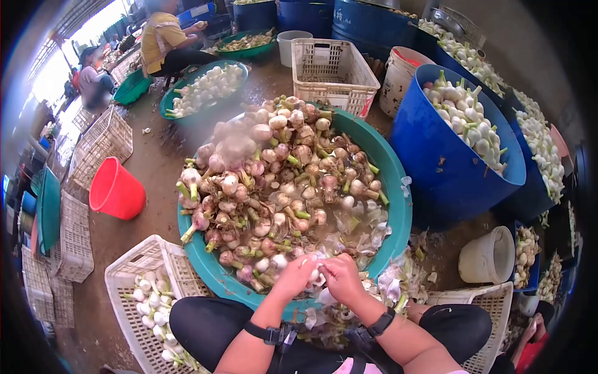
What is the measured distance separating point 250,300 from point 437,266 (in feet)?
2.534

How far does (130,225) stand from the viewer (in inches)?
27.91

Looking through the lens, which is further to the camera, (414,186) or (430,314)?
(414,186)

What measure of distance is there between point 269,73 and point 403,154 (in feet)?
3.366

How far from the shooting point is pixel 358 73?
84.9 centimetres

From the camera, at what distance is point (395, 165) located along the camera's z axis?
1.917 feet

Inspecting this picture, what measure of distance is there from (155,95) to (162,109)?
2.911 feet

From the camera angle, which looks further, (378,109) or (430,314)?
(378,109)

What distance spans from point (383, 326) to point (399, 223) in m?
0.344

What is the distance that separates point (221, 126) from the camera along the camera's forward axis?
22.93 inches

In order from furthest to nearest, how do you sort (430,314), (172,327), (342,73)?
1. (342,73)
2. (430,314)
3. (172,327)

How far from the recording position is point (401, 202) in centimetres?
54.2

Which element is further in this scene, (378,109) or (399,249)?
(378,109)

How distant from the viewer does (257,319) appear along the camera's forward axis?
286 millimetres

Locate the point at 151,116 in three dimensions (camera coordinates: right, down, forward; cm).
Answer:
(-107.4, -54.4, 104.1)

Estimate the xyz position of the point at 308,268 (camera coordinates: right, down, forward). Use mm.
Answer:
(26, 157, 356)

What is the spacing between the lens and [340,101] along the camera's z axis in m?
0.766

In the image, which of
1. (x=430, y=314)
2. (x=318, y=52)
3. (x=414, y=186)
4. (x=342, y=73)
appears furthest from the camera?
(x=342, y=73)

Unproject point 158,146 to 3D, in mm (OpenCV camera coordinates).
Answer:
(-814, -255, 899)

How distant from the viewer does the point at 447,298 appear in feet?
1.376

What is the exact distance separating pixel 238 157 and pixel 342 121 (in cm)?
44.0

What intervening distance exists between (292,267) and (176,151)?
0.887 metres

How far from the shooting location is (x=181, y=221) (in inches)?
20.25
